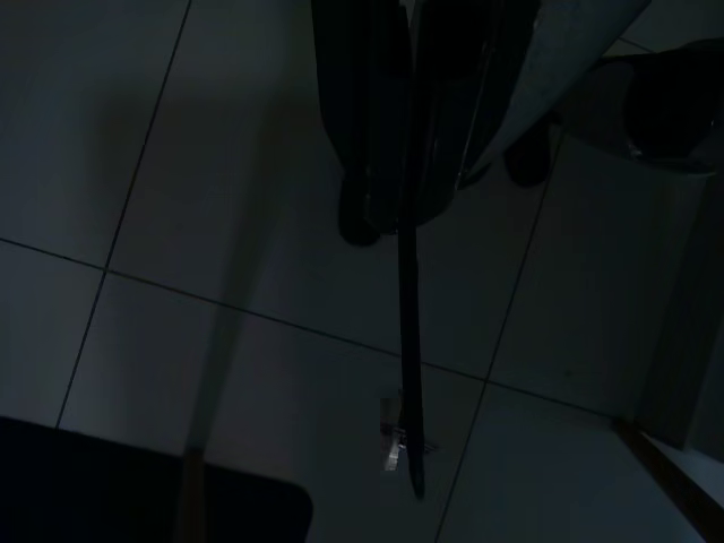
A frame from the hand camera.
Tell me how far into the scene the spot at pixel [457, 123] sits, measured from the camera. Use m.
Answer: Approximately 0.071m.
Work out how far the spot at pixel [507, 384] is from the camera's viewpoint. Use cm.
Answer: Approximately 73.1cm.
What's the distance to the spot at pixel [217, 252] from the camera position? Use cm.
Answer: Approximately 69.0cm.
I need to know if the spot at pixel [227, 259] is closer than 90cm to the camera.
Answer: Yes.
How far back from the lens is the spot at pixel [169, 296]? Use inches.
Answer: Approximately 27.0in.
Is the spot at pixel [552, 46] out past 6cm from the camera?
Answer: Yes.
